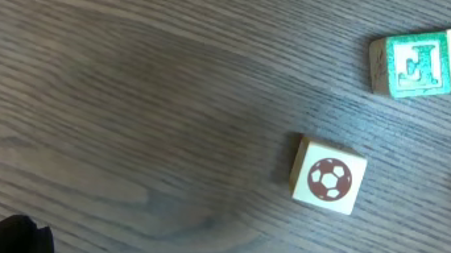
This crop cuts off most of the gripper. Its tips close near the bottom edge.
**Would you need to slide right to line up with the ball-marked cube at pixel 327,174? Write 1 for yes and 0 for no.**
1

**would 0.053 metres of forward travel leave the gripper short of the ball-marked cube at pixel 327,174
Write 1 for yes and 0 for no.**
1

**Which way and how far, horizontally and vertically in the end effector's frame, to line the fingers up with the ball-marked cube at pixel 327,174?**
right 0.040 metres; down 0.057 metres

